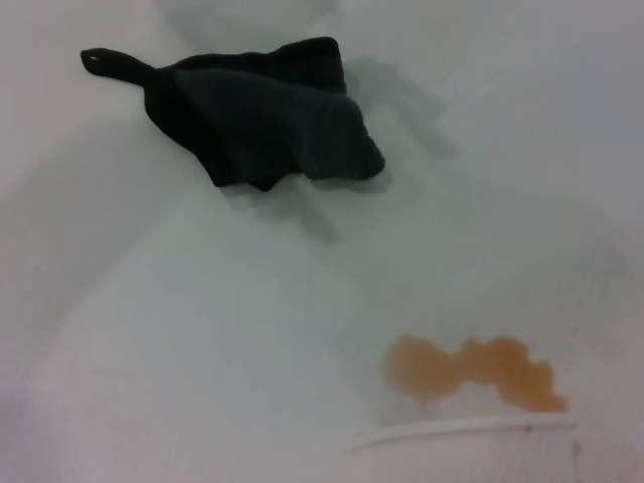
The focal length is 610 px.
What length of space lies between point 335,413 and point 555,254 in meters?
0.115

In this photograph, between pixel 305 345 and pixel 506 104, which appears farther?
pixel 506 104

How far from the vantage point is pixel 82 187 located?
0.296m

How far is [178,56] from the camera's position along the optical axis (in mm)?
340

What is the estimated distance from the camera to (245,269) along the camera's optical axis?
0.876ft

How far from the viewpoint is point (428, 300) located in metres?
0.253

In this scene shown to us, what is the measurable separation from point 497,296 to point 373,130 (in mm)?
103

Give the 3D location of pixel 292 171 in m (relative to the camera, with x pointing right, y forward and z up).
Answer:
(-0.017, 0.284, 0.034)

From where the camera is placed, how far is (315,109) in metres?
0.260

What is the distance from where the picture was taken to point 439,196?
279 millimetres

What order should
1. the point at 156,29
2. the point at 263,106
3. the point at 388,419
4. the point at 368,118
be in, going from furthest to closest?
the point at 156,29
the point at 368,118
the point at 263,106
the point at 388,419

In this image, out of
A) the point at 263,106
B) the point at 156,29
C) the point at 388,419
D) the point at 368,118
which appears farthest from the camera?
the point at 156,29

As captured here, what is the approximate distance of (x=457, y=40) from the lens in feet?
1.088

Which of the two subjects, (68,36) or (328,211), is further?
(68,36)

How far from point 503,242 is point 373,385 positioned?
0.086 metres

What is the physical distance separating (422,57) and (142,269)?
181 mm

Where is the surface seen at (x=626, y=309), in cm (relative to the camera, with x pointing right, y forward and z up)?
(11.9, 24.6, -2.6)

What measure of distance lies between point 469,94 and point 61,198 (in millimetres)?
207

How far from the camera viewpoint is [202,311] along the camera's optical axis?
259mm

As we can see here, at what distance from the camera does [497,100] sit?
308 millimetres

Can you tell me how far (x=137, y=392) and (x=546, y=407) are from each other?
0.518 feet

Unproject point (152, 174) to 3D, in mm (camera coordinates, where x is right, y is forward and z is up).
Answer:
(-85, 297, 34)
